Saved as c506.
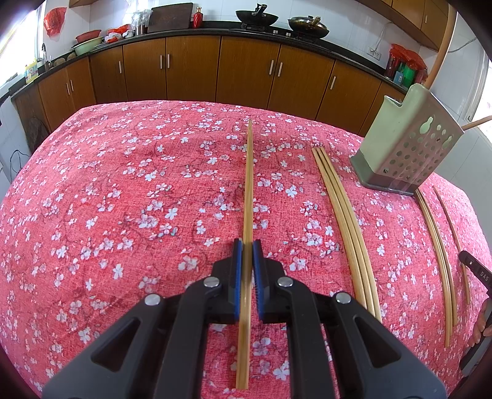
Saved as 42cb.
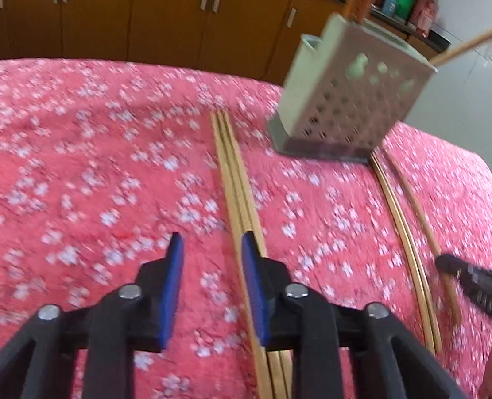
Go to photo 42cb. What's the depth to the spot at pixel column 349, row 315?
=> 7.9 cm
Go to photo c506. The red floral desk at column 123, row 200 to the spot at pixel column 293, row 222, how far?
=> 14.2 cm
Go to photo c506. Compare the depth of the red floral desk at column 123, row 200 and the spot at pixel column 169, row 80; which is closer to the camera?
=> the red floral desk at column 123, row 200
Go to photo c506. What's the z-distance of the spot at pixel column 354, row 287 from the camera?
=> 11.5 cm
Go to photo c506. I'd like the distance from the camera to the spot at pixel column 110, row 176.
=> 14.8 cm
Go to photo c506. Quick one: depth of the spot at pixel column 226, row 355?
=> 8.1 cm
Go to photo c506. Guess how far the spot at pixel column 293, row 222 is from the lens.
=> 14.7 cm
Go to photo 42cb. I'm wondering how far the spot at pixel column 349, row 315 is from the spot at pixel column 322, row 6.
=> 145.8 cm
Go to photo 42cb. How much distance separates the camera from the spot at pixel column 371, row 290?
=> 19.2 cm
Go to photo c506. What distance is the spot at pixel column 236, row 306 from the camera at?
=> 6.5 cm
